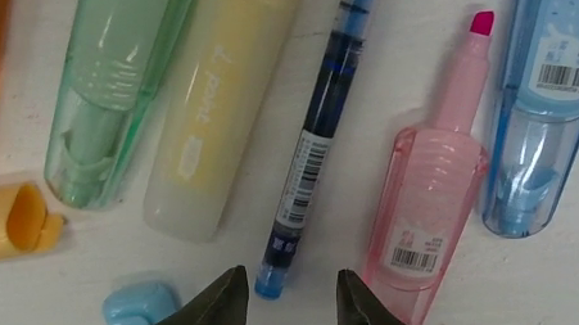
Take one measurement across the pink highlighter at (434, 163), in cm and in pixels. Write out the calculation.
Real span ≈ 2.7 cm
Edges: (394, 149), (481, 180)
Span in pixels = sqrt((481 - 394)^2 + (180 - 149)^2) = 92 px
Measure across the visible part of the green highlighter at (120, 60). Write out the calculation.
Real span ≈ 2.6 cm
Edges: (68, 48), (164, 71)
Span in pixels = sqrt((164 - 68)^2 + (71 - 48)^2) = 99 px
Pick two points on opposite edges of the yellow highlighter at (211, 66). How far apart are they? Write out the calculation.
Real span ≈ 2.4 cm
Edges: (180, 56), (267, 85)
Span in pixels = sqrt((267 - 180)^2 + (85 - 56)^2) = 92 px
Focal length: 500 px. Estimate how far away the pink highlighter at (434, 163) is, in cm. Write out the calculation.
Distance from the camera = focal length * real span / span in pixels = 500 * 2.7 / 92 = 14.7 cm
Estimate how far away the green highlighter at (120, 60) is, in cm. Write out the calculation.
Distance from the camera = focal length * real span / span in pixels = 500 * 2.6 / 99 = 13.1 cm
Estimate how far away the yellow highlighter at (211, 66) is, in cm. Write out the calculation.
Distance from the camera = focal length * real span / span in pixels = 500 * 2.4 / 92 = 13.0 cm
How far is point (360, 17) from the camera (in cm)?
13.0
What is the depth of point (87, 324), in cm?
18.4
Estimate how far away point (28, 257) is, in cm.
17.3
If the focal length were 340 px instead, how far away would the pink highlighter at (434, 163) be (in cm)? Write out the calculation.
Distance from the camera = focal length * real span / span in pixels = 340 * 2.7 / 92 = 10.0 cm
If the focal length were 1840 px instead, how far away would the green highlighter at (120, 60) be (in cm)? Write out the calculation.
Distance from the camera = focal length * real span / span in pixels = 1840 * 2.6 / 99 = 48.3 cm
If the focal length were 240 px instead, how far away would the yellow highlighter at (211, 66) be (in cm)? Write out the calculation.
Distance from the camera = focal length * real span / span in pixels = 240 * 2.4 / 92 = 6.3 cm
